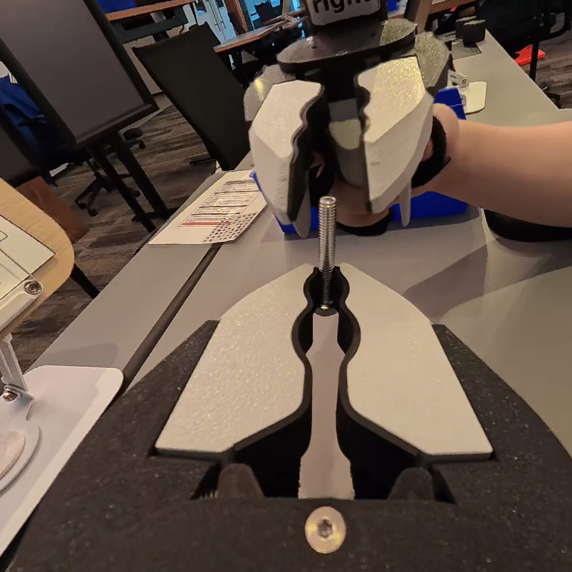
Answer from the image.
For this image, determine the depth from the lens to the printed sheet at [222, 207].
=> Approximately 68.8 centimetres.
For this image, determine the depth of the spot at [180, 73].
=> Approximately 115.0 centimetres.
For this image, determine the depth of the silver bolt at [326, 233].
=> Approximately 11.1 centimetres.
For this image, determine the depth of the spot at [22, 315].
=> Approximately 31.9 centimetres.
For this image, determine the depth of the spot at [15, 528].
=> Approximately 30.9 centimetres.
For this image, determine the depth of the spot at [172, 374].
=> Approximately 8.3 centimetres.
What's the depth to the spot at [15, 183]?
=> Approximately 94.5 centimetres.
